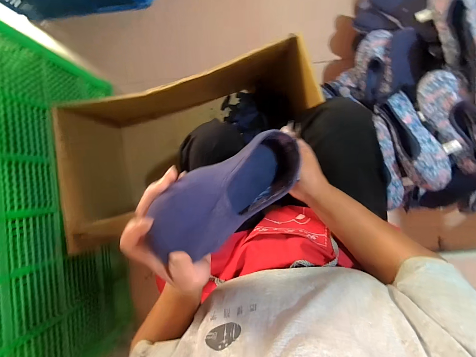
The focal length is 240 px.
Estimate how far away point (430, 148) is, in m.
0.566
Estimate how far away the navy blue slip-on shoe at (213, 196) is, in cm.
31.4
